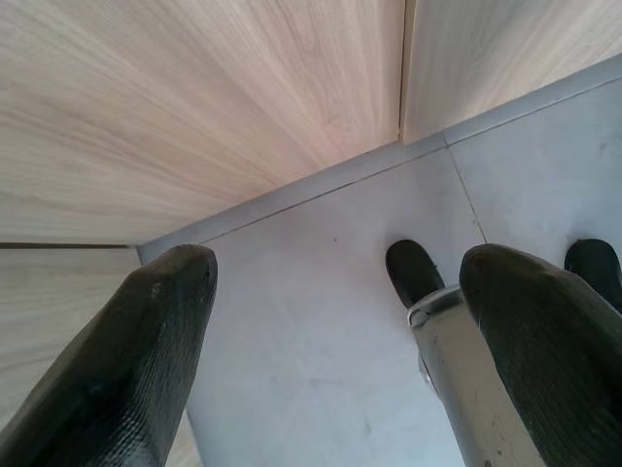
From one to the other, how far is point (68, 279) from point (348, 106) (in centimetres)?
43.5

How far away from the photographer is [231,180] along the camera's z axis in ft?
1.71

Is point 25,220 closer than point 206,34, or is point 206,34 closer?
point 206,34

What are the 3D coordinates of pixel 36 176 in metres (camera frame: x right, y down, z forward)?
(-0.230, -0.047, 0.330)

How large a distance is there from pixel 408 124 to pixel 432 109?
0.126ft

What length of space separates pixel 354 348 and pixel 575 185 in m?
0.43

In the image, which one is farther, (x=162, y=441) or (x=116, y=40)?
(x=116, y=40)

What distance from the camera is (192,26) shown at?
8.82 inches

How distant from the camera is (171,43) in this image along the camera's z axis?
0.758ft

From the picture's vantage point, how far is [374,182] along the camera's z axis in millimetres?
651

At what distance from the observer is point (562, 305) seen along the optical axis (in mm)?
66

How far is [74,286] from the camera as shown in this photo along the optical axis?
538mm

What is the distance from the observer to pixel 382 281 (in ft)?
2.12

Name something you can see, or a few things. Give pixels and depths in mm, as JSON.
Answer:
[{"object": "wooden cabinet", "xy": [195, 108], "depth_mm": 310}]

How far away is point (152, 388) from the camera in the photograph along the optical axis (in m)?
0.06

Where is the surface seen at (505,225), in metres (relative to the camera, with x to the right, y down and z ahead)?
(0.307, -0.011, 0.612)

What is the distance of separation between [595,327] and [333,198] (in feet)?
1.98

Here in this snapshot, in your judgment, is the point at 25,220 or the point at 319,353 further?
the point at 319,353
